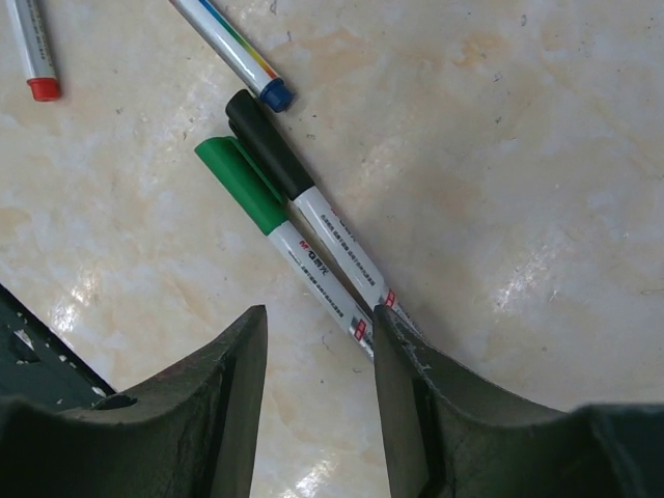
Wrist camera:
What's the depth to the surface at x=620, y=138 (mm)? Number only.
141

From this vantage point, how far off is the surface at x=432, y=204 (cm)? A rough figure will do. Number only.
16

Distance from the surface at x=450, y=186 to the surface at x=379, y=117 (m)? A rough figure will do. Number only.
0.03

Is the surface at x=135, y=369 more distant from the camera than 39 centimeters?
No

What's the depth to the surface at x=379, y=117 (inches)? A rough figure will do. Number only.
6

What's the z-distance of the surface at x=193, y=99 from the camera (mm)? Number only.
172

